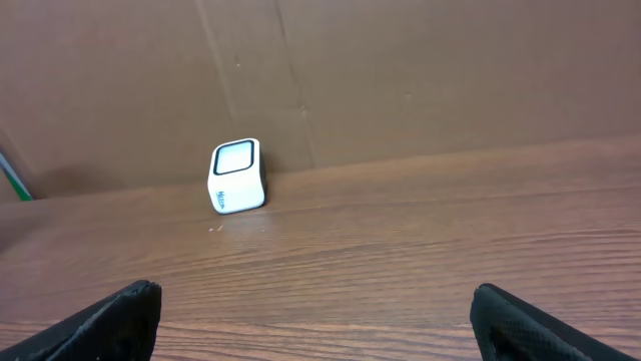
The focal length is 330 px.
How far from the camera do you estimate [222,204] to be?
541 millimetres

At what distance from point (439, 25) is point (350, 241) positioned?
36.0 cm

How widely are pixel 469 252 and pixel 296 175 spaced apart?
0.36 m

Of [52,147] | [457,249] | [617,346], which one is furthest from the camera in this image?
[52,147]

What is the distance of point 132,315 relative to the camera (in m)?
0.08

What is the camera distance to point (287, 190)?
1.935 feet

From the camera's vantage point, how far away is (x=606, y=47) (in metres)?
0.47

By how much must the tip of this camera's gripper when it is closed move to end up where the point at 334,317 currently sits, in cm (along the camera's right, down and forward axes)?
(1.6, 9.9, 22.0)

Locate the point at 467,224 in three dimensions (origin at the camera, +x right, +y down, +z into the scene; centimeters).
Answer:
(18.5, 5.5, 40.0)

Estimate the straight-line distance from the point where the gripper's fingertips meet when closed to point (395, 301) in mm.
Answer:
250

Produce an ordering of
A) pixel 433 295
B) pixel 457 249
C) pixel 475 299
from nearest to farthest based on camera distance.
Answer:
pixel 475 299, pixel 433 295, pixel 457 249

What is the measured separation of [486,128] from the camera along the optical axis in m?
0.56

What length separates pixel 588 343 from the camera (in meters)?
0.06

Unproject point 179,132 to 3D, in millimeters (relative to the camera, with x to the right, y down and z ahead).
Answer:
(-295, -99, 694)

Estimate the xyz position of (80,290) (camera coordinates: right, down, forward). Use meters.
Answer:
(-0.326, 0.153, 0.442)

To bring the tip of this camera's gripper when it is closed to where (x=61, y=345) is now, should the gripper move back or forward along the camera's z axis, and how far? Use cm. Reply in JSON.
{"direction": "back", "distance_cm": 3.4}

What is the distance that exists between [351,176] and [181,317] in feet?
1.14

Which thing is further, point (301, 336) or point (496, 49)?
point (496, 49)

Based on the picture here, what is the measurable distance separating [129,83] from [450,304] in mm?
699

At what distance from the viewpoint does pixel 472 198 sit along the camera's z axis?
1.465 feet

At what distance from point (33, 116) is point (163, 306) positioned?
68.8 cm

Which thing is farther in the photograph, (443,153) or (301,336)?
(443,153)

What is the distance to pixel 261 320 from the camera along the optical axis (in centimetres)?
33.1

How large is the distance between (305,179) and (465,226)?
30.2 centimetres

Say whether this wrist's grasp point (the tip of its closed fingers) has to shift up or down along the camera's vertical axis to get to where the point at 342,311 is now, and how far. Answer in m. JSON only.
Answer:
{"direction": "down", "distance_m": 0.096}

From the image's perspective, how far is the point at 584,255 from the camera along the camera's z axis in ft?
1.05

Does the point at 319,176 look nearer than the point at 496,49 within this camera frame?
No
